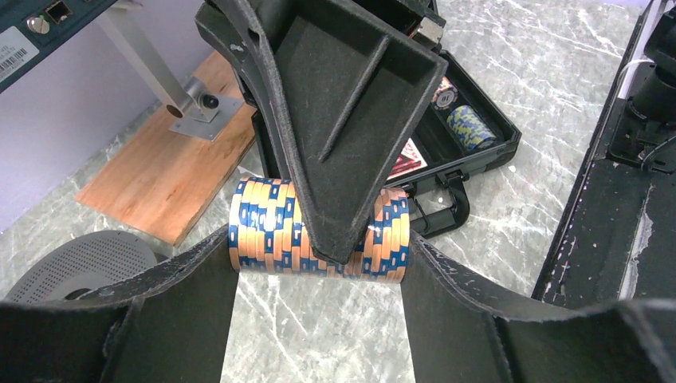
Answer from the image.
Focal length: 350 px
Say how much deeper the spot at x=211, y=164 sits than the chip roll @ x=263, y=232. I need it in cm. Around 40.8 cm deeper.
Tell me the distance between the camera and the spot at x=312, y=155. I need it in cm. Estimated at 11.9 cm.
So how far away from us is the spot at x=528, y=139 in this picture in cm? The spot at x=528, y=139 sits about 47.5 cm away.
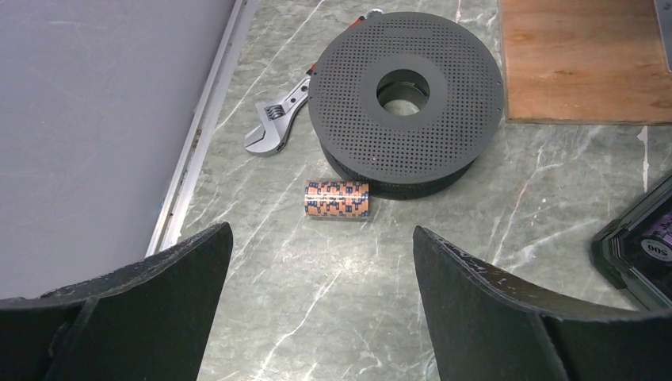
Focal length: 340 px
Say how much deeper the wrench @ x=277, y=111 sits than the orange-and-blue chip roll @ x=337, y=199. I need it in cm. Around 6.6 cm deeper.
Tell me the distance between the camera and the spot at x=317, y=340. I need it in cm. Estimated at 36.0 cm.
So how far away from us is the dark perforated spool @ x=406, y=99 in this picture in cm? The dark perforated spool @ x=406, y=99 sits about 41.5 cm away.
